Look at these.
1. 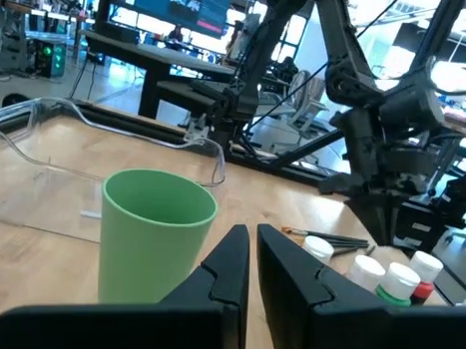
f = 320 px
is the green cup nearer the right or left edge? left
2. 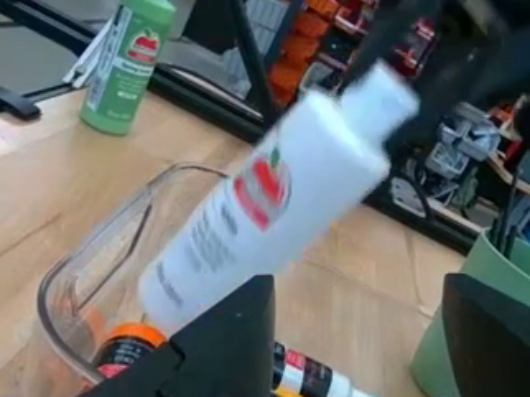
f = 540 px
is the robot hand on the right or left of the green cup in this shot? left
